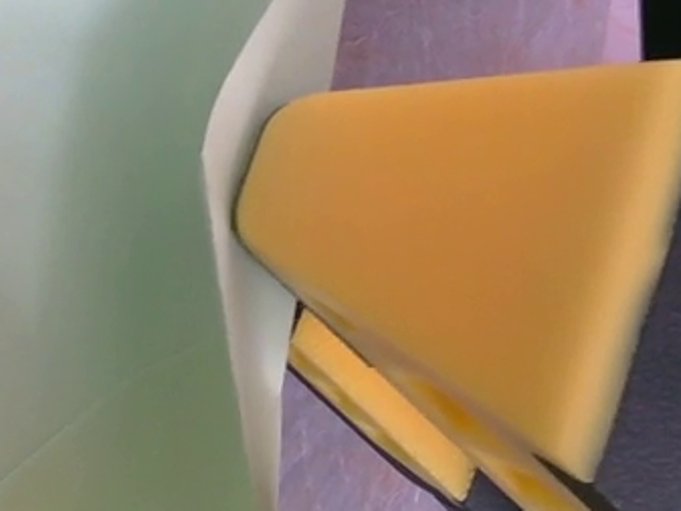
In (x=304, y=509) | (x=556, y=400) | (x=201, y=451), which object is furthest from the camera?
(x=304, y=509)

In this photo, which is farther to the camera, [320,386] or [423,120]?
[320,386]

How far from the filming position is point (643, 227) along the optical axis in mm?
64

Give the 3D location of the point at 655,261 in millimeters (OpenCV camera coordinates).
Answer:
(25, 1, 64)

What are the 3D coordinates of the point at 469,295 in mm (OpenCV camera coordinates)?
(11, 3, 67)

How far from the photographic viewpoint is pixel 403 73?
7.09 inches

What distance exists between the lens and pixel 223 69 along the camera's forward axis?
0.360ft

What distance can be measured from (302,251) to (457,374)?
1.8 cm

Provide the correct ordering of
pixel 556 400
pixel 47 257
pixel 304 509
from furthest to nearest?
pixel 304 509
pixel 47 257
pixel 556 400

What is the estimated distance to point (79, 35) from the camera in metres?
0.083

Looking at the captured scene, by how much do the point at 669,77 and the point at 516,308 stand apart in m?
0.022

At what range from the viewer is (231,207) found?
0.261ft

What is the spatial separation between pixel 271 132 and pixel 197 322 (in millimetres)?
42

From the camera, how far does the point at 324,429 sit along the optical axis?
0.540 feet

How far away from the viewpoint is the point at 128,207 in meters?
0.094

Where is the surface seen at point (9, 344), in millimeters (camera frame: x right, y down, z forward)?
(-34, 9, 79)

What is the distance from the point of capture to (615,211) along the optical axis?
6.4cm

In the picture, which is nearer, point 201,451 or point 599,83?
point 599,83

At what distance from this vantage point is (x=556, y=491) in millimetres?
70

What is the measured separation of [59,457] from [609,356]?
6.1cm

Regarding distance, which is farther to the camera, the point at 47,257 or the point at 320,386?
the point at 320,386

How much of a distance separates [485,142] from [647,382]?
24mm
